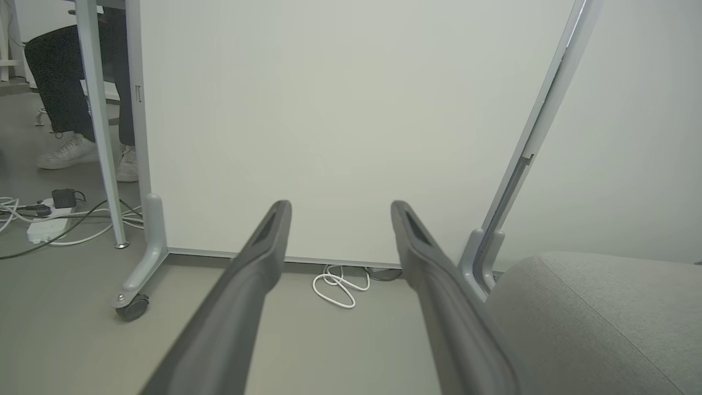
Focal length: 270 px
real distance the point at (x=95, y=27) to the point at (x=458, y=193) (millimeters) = 1076
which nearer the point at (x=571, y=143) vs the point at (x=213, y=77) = point at (x=213, y=77)
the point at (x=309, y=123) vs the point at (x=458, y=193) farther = point at (x=458, y=193)
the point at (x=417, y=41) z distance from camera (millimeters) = 617
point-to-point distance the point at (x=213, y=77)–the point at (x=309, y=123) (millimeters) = 235
